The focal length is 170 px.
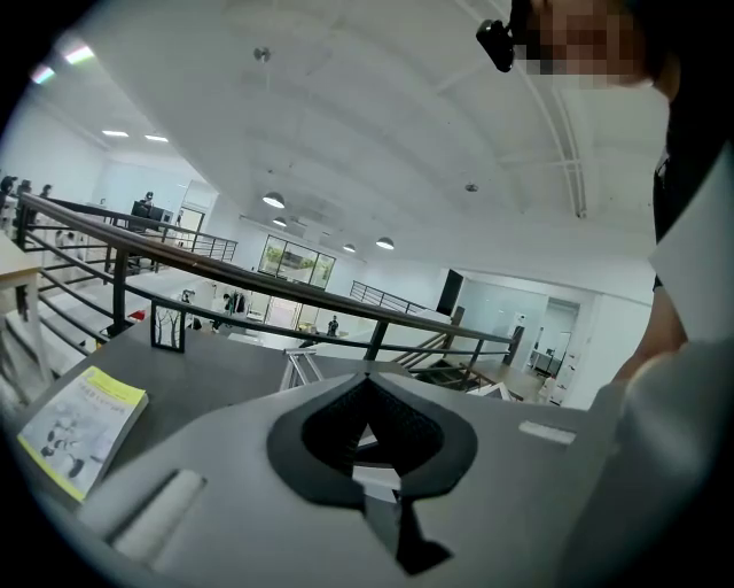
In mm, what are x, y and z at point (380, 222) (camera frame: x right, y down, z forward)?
(481, -2581, 6156)

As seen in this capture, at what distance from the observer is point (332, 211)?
6.403m

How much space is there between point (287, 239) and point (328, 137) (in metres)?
5.642

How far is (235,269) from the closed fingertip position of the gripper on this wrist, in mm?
822

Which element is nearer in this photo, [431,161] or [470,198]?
[431,161]

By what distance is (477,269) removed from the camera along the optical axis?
3675mm

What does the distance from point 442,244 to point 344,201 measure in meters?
3.419

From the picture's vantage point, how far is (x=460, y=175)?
2789 millimetres

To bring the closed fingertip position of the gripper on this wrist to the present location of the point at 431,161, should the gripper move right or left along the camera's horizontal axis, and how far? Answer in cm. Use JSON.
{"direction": "right", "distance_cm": 123.3}

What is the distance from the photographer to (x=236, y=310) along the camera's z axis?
23.102ft

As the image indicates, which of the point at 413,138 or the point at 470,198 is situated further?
the point at 470,198

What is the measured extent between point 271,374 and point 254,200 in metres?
8.120

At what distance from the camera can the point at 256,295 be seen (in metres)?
7.503

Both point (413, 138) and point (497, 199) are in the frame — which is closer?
point (413, 138)

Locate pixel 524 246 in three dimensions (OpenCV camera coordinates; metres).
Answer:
(3.284, -0.945, 2.812)

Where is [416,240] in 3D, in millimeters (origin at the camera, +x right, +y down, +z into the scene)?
(1689, -1738, 5633)

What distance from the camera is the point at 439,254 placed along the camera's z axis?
471.9cm

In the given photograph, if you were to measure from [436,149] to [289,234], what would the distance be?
23.147 ft

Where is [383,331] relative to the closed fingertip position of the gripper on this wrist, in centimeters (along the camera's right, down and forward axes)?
(8.9, 18.3, 89.9)

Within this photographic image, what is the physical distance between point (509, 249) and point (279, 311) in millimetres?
9182

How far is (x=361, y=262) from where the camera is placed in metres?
8.830

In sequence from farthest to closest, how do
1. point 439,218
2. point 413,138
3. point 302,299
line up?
point 439,218, point 413,138, point 302,299

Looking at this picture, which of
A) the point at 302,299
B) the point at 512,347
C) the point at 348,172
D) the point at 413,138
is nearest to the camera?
the point at 302,299

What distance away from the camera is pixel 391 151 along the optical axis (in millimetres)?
2820

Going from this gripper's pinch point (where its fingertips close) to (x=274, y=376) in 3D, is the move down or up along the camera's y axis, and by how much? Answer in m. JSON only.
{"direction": "down", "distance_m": 0.239}

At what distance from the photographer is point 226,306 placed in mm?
6709

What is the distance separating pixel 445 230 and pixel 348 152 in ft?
11.032
